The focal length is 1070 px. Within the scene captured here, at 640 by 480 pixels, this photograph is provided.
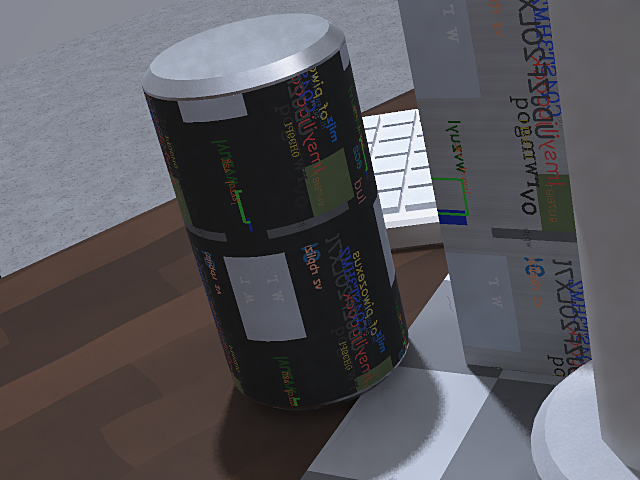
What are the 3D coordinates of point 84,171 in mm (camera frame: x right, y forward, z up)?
(-718, 3269, 209)

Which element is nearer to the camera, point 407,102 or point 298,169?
point 298,169

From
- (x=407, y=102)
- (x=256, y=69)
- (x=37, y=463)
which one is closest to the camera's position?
(x=256, y=69)

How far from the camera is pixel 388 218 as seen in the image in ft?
1.499

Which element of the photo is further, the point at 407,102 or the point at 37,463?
the point at 407,102

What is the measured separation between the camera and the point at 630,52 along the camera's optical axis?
204 mm

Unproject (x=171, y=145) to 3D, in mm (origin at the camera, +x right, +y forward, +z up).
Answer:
(-46, 331, 29)

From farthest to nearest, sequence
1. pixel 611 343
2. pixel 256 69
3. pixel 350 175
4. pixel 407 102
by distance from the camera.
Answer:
pixel 407 102 > pixel 350 175 > pixel 256 69 > pixel 611 343

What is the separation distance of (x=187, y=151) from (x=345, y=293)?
6.9 cm

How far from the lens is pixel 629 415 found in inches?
9.85

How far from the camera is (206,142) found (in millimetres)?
320

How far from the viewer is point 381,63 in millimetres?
3560

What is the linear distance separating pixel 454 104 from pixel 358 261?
0.061m

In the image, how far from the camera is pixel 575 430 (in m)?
0.275

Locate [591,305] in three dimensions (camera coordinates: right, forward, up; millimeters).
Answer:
(63, 248, -15)

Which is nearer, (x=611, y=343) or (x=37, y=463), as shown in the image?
(x=611, y=343)

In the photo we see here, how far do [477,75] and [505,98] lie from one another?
11 millimetres

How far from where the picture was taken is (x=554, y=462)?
0.266 meters

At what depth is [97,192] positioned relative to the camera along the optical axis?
121.73 inches

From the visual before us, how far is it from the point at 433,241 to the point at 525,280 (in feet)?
0.378

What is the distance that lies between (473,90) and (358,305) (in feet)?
0.268

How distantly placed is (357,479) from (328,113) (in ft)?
0.370

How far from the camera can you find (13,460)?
1.258 feet
